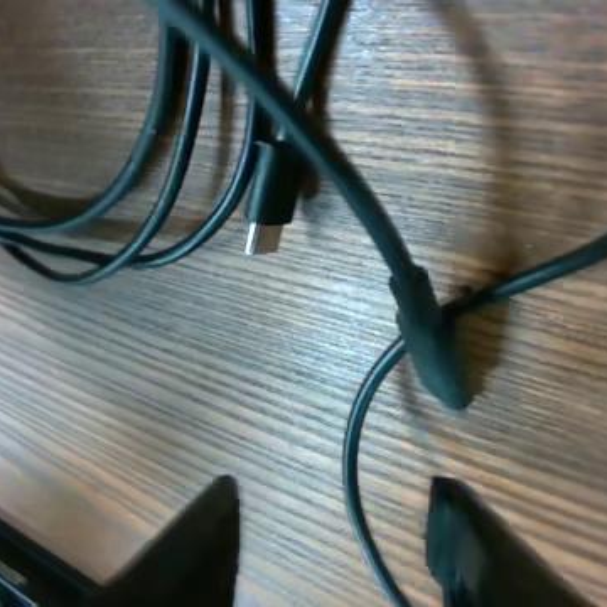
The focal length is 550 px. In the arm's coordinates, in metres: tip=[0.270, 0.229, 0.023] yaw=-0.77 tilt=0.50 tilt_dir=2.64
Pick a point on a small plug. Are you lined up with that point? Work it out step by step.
Small plug: at (273, 191)
Where the gripper would land: (417, 384)
Gap right in the picture ≈ -0.028 m
Gap up in the picture ≈ 0.043 m
Picture right, in the arm's axes = (cos(yaw), sin(yaw)) = (cos(-0.77), sin(-0.77)) = (0.718, -0.696)
Picture up, in the arm's axes = (-sin(yaw), cos(yaw)) = (0.696, 0.718)
Move = gap right · picture right + gap up · picture up = -0.028 · (0.718, -0.696) + 0.043 · (0.696, 0.718) = (0.010, 0.050) m
Goal = tip + move = (0.270, 0.229) + (0.010, 0.050) = (0.280, 0.279) m
Distance to move = √(0.010² + 0.050²) = 0.051 m
Lined up (within 0.02 m)? 0.051 ≥ 0.02, so no
